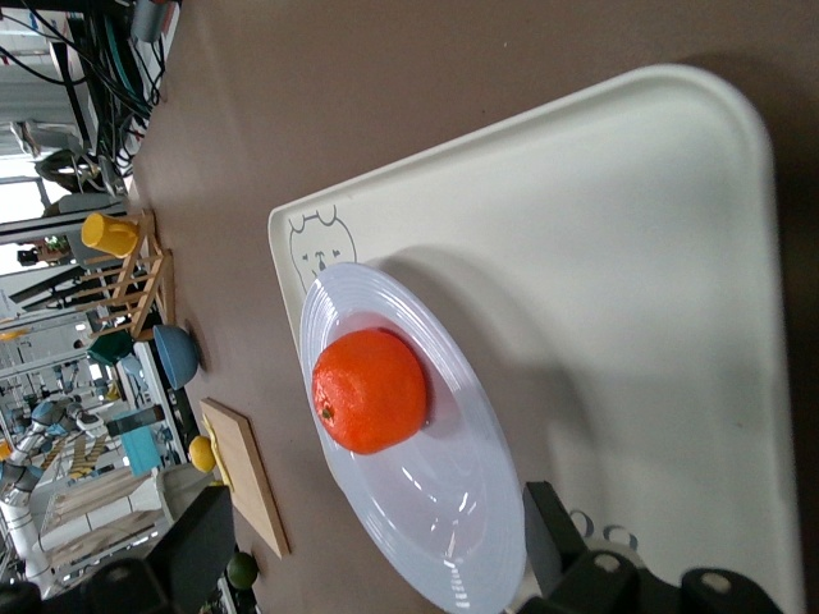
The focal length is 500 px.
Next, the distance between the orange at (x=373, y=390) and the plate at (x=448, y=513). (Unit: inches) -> 4.9 inches
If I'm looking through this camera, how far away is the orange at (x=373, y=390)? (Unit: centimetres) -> 27.0 centimetres
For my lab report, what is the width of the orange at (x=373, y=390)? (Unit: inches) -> 2.7 inches
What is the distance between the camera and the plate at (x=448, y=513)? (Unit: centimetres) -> 33.5 centimetres
